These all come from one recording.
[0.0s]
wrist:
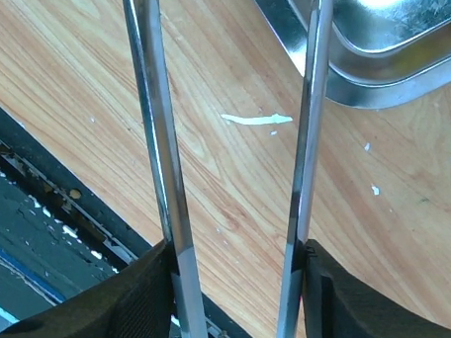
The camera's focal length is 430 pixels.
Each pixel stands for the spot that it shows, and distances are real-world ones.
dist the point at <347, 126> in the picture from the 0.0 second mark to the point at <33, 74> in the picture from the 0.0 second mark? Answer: 6.1 inches
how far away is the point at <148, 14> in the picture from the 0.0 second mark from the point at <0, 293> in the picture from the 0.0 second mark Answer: 11.6 inches
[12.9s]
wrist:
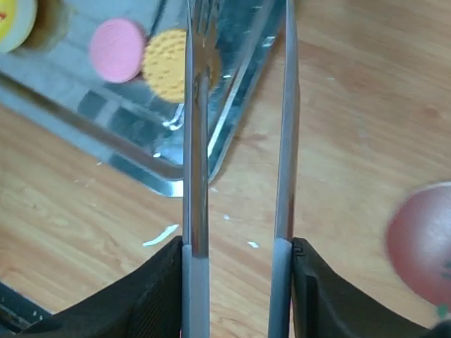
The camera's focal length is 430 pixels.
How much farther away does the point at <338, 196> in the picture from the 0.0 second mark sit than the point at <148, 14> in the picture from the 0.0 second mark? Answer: 4.4 inches
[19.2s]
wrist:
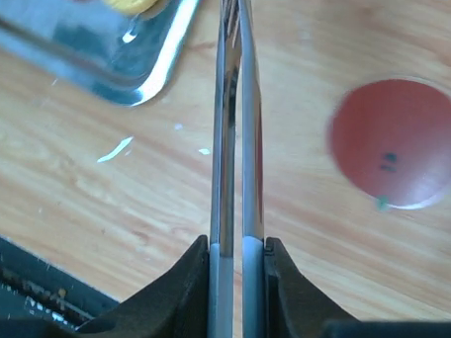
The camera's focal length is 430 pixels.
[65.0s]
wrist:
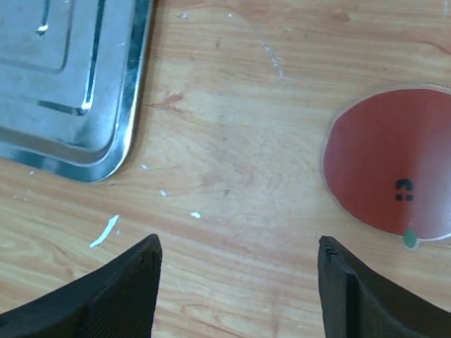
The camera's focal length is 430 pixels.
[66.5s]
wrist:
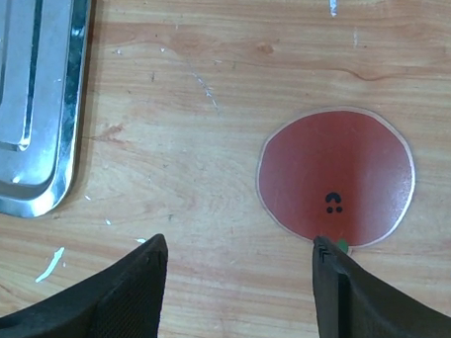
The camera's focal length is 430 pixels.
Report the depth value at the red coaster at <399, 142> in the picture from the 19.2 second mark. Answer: 10.3 inches
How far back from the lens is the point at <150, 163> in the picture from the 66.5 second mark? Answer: 10.7 inches
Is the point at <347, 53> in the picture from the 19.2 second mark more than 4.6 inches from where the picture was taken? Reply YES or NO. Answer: YES
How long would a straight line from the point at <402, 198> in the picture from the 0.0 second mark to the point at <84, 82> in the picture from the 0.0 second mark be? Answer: 6.7 inches
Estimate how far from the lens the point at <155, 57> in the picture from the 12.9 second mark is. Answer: 11.7 inches
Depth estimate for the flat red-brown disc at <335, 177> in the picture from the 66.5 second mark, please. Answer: 9.4 inches
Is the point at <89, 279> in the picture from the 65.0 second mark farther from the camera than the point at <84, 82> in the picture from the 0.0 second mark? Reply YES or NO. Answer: NO
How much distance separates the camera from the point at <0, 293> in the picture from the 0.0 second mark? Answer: 12.9 inches
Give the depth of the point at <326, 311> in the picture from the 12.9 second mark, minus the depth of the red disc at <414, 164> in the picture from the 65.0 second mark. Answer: -5.2 inches
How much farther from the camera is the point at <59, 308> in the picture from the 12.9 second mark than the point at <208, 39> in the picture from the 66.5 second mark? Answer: 4.0 inches
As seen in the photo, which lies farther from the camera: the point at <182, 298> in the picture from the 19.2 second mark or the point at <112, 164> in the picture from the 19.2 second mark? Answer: the point at <112, 164> in the picture from the 19.2 second mark
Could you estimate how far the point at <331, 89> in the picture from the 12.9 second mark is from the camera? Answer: 10.4 inches
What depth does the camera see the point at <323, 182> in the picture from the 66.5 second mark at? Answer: 9.5 inches
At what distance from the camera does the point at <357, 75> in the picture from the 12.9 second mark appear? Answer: 10.2 inches
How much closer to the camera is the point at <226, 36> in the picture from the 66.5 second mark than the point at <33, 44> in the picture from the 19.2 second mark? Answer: 3.5 inches
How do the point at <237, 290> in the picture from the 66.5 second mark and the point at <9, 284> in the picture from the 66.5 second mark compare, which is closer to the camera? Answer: the point at <237, 290> in the picture from the 66.5 second mark
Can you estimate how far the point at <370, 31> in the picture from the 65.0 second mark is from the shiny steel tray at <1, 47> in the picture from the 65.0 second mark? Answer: 10.1 inches
